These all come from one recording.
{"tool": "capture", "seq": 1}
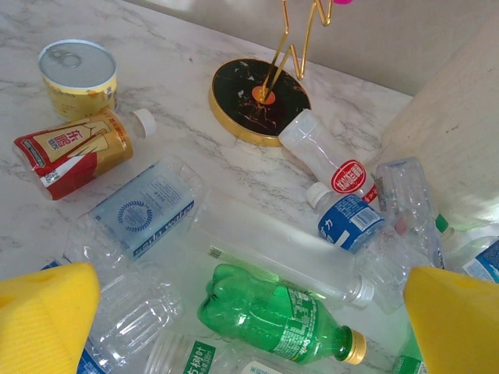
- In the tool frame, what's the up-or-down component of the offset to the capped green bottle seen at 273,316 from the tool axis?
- 15.5 centimeters down
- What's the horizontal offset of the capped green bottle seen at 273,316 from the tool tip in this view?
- 1.9 centimeters to the right
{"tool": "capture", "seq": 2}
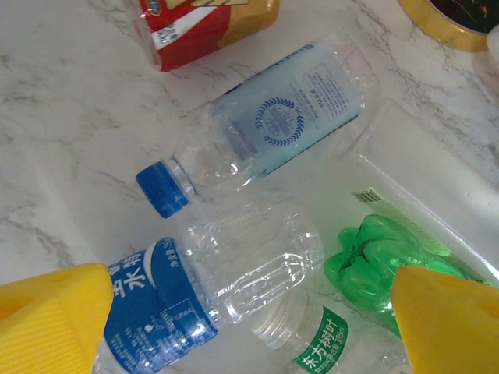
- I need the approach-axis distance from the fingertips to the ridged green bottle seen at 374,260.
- 7.1 centimeters
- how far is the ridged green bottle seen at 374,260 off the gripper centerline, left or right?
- 7.4 centimeters to the right
